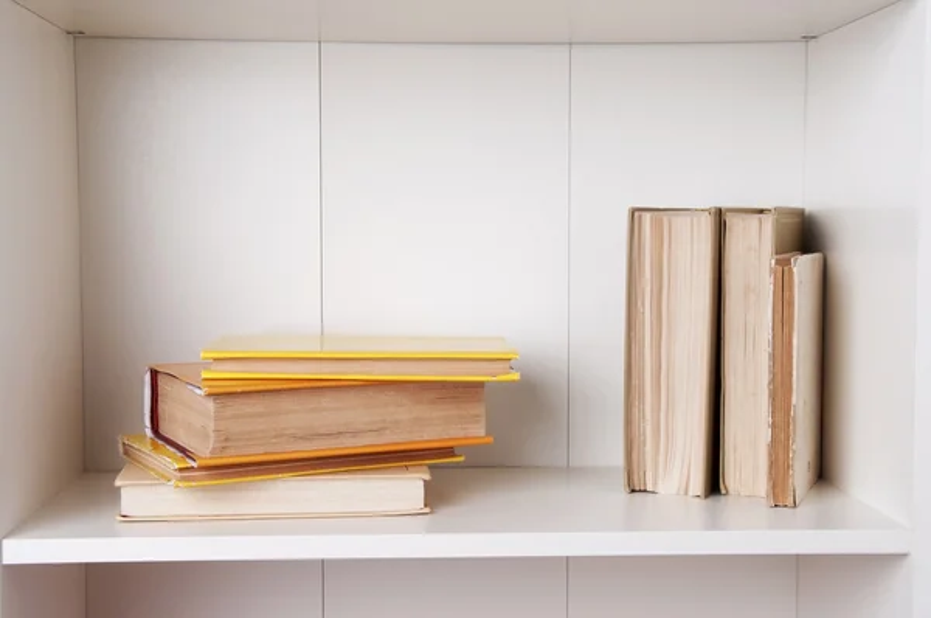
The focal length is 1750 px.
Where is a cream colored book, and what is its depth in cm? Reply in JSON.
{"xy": [276, 496], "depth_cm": 115.5}
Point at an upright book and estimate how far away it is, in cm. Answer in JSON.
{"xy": [671, 348], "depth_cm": 120.7}
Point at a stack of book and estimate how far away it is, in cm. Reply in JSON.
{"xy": [306, 427], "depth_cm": 115.3}
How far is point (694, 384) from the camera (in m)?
1.205
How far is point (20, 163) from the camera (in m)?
1.162
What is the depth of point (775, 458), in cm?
119.0
